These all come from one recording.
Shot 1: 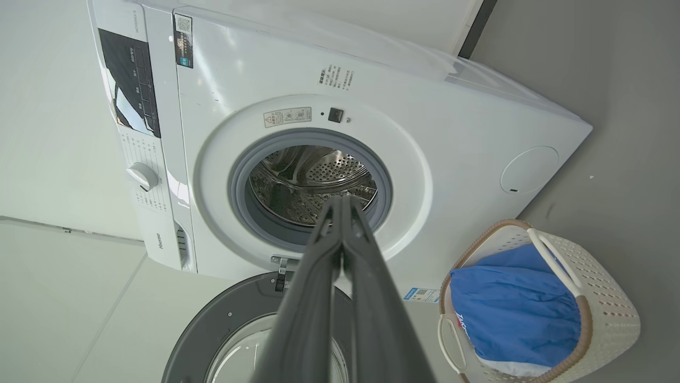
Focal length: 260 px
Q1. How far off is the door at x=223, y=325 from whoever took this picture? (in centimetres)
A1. approximately 57.1 cm

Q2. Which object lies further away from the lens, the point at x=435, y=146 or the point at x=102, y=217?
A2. the point at x=102, y=217

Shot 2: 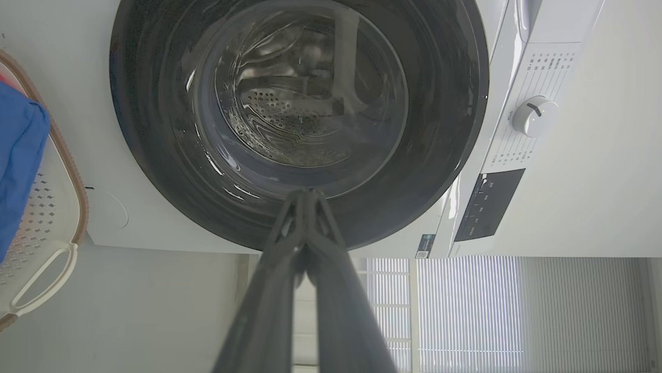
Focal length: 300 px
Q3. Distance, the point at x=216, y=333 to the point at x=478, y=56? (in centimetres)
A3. approximately 156.0 cm

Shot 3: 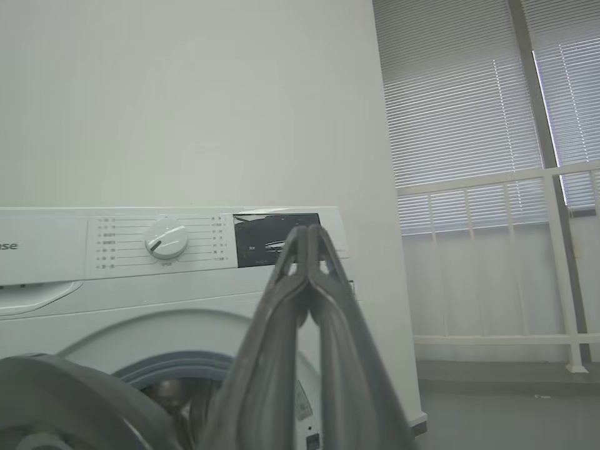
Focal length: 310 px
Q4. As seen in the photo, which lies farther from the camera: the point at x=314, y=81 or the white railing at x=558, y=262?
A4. the white railing at x=558, y=262

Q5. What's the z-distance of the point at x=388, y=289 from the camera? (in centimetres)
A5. approximately 128.1 cm

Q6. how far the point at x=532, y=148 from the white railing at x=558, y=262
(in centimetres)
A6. approximately 60.1 cm

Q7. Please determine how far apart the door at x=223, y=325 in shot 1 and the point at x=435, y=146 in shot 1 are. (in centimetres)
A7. approximately 57.5 cm

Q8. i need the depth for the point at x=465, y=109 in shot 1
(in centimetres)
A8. approximately 41.9 cm

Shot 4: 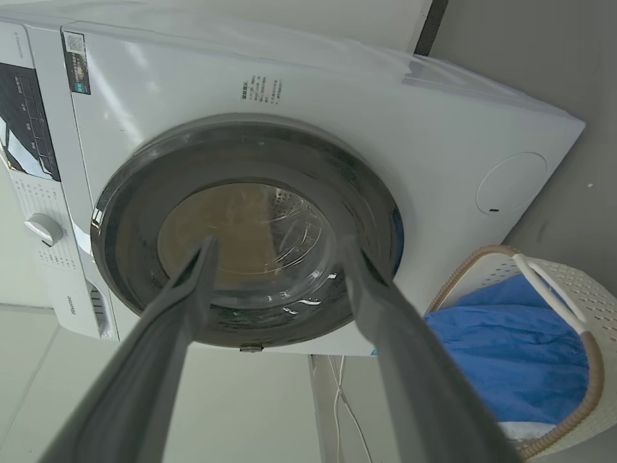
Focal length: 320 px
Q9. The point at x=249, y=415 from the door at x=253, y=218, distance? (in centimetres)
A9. approximately 105.7 cm

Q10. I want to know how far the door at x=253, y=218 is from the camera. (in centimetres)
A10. approximately 53.5 cm

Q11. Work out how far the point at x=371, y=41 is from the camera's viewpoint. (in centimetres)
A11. approximately 89.2 cm

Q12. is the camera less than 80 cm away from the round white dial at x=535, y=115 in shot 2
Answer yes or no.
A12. yes

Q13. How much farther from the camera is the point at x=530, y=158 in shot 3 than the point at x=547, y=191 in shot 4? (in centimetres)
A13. 94.4 cm

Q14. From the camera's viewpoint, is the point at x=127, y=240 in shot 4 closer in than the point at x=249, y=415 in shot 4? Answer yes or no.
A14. yes

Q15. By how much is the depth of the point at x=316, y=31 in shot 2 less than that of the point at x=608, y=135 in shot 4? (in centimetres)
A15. 8.1 cm

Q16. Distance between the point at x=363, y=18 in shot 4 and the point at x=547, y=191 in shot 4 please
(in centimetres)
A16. approximately 63.7 cm

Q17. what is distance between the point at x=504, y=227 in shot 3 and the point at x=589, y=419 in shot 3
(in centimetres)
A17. approximately 90.4 cm

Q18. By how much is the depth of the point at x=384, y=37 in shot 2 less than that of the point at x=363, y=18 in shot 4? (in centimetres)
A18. 46.5 cm

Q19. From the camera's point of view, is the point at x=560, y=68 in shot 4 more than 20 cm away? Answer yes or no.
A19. yes

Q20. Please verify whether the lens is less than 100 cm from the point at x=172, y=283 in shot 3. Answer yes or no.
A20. yes

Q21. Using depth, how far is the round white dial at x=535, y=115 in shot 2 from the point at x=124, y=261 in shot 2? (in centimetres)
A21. approximately 95.0 cm

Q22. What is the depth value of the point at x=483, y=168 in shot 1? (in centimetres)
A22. approximately 49.2 cm

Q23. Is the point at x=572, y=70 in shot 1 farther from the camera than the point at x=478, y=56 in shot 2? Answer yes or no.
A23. yes

